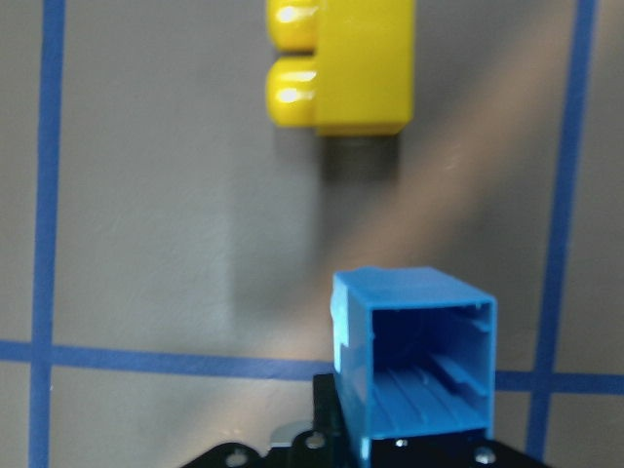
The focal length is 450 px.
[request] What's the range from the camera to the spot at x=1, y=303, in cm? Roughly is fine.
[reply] 22 centimeters.
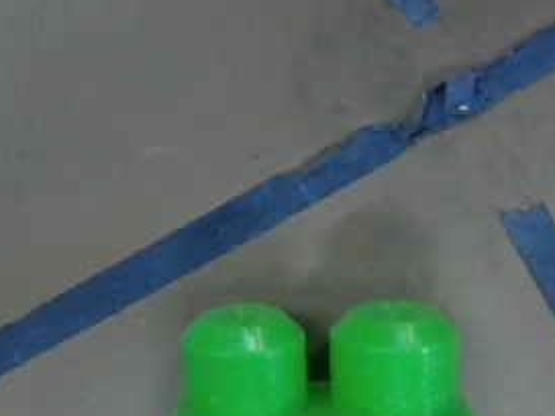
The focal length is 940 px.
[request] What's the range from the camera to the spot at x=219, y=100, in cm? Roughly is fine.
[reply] 21 centimeters.
